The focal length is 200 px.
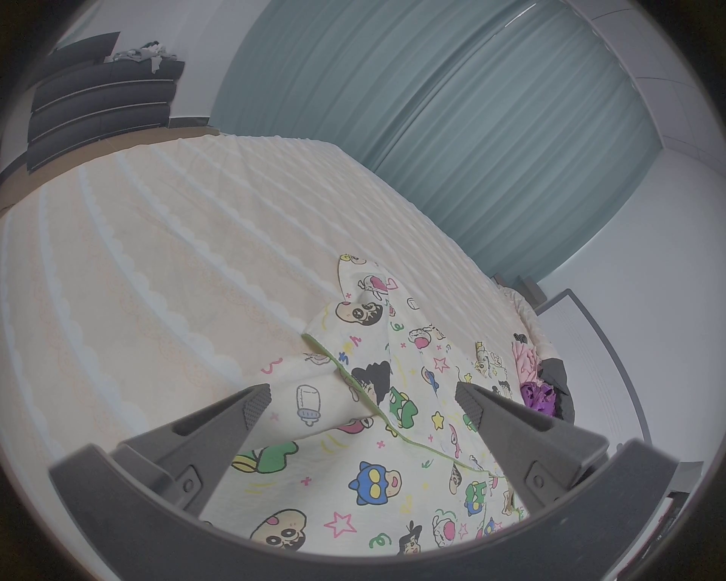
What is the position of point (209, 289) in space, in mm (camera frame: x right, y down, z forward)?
(-147, 0, 160)

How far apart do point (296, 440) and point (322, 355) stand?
74 millimetres

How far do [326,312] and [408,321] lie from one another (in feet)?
0.52

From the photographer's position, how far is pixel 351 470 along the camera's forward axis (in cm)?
12.7

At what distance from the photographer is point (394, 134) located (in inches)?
42.12

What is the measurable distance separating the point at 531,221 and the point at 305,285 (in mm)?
1730

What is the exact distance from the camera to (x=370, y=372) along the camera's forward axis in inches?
6.92

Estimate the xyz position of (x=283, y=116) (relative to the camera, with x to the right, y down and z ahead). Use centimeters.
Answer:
(-57.7, -127.7, 108.5)

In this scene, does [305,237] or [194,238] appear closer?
[194,238]

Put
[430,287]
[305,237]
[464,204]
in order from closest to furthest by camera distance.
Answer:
[305,237]
[430,287]
[464,204]

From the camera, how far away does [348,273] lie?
28.6 centimetres

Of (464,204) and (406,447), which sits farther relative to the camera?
(464,204)

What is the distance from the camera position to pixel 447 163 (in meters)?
1.11

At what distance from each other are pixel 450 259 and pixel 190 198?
0.84m

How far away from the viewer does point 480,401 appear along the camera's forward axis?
0.07m

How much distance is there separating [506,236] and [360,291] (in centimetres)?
157.4

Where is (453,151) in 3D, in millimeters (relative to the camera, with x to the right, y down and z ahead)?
(600, -913, 1050)

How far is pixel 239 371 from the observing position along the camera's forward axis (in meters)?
0.14

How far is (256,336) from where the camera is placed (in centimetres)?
16.4

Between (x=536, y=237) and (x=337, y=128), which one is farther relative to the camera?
(x=536, y=237)

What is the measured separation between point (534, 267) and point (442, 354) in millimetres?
1866

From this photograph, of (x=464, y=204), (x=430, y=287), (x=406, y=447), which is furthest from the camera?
(x=464, y=204)

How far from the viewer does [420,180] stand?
121.6 cm
